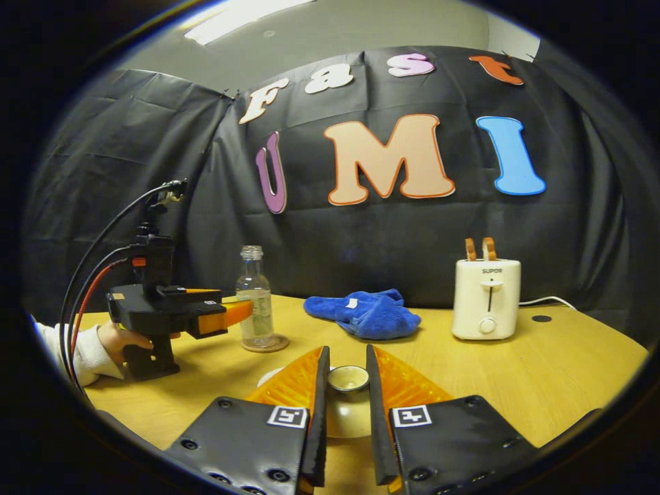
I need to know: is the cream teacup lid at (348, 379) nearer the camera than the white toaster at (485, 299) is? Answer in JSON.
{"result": true}

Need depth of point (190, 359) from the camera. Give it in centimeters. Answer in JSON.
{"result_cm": 28.0}

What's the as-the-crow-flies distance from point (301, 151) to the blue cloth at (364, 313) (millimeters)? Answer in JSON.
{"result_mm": 691}

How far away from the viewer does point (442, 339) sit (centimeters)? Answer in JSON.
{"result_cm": 36.9}

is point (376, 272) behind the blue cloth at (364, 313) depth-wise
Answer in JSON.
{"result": true}

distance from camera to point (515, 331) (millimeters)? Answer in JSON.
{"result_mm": 316}

